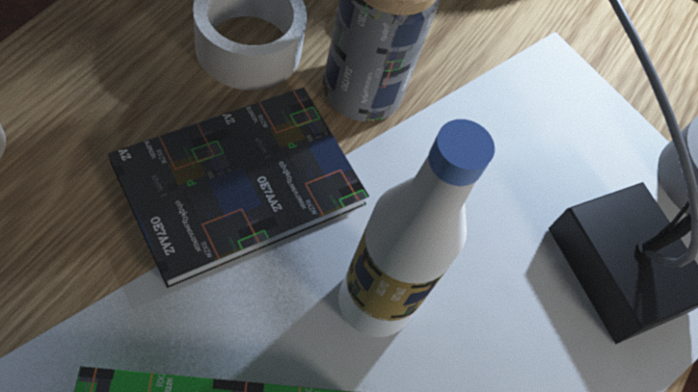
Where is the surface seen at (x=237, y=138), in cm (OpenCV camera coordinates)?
(-9.3, -4.8, 58.1)

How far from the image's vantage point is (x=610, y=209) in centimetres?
57.4

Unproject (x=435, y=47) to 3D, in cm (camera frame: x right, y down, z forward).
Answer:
(8.5, -14.6, 68.5)

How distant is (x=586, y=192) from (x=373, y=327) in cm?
25.0

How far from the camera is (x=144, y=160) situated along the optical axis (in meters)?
0.56

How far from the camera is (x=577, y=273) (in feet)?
1.91

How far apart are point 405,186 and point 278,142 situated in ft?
0.69

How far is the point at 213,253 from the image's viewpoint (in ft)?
1.73

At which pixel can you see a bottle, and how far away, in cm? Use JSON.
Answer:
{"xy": [415, 232], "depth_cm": 39.6}

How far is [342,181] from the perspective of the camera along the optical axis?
57.7 centimetres

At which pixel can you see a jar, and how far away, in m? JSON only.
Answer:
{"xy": [380, 34], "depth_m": 0.522}

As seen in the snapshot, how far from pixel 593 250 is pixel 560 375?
0.10m

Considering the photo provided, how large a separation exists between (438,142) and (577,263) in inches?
11.31

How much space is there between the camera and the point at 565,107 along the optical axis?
0.67 meters

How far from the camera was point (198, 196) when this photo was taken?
21.63 inches

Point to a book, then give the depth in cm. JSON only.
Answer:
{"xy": [235, 184], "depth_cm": 56.0}

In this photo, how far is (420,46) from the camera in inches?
21.91
